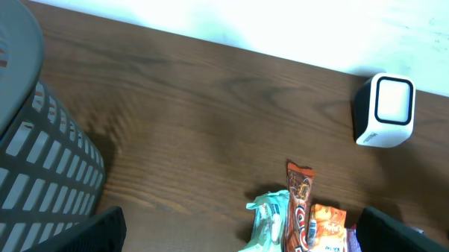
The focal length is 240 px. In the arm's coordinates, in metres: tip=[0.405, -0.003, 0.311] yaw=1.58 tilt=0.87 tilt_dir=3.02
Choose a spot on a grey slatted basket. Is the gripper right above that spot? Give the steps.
Grey slatted basket: at (41, 175)
Where the gripper would land: (208, 232)
Offset right in the image ≈ -0.158 m
Offset up in the image ≈ 0.042 m
Image right, in the arm's axes = (cos(yaw), sin(yaw)) = (cos(1.58), sin(1.58)) = (-0.009, 1.000)
Image up, in the arm's axes = (-sin(yaw), cos(yaw)) = (-1.000, -0.009)
Move = offset right × image right + offset up × image up = -0.158 × (-0.009, 1.000) + 0.042 × (-1.000, -0.009) = (-0.041, -0.158) m
Goal = tip + move = (0.405, -0.003) + (-0.041, -0.158) = (0.364, -0.161) m
Distance to move = √((-0.041)² + (-0.158)²) = 0.163 m
Lined up (within 0.02 m)? 0.163 ≥ 0.02, so no
